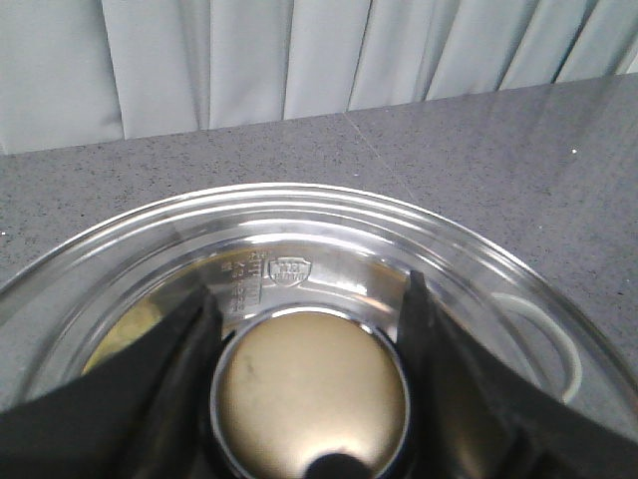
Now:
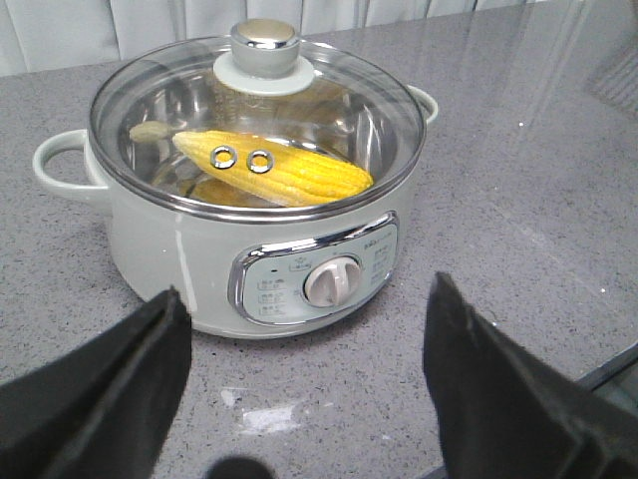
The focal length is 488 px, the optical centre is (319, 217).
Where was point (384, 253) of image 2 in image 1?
out of view
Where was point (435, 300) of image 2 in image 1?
on the gripper
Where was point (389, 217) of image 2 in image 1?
out of view
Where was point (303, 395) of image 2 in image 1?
out of view
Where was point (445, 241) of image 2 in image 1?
out of view
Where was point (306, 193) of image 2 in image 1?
out of view
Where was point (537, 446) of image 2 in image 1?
on the gripper
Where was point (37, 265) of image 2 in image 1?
out of view
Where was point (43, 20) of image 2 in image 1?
[25, 96]
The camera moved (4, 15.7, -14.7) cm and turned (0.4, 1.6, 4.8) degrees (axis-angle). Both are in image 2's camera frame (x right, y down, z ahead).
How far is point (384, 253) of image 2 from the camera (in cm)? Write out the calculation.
Match in image 1: out of view, so can't triangulate
Depth by eye ≈ 33.6 cm
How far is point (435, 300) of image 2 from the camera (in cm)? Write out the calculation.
Match in image 1: it moves with the camera, so can't triangulate
Depth by eye ≈ 11.2 cm
